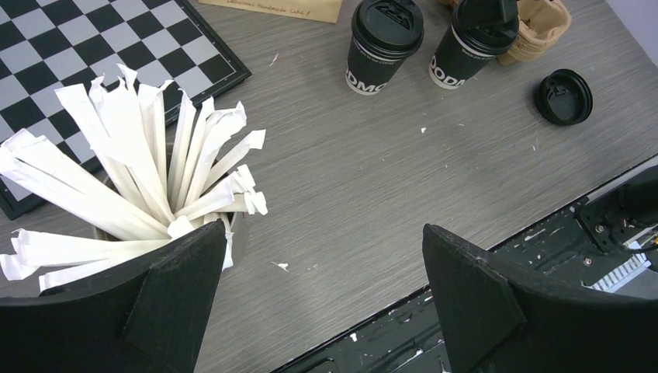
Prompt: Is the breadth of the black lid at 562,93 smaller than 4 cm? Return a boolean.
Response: False

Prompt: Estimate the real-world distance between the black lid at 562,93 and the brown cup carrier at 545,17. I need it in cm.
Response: Roughly 12.3 cm.

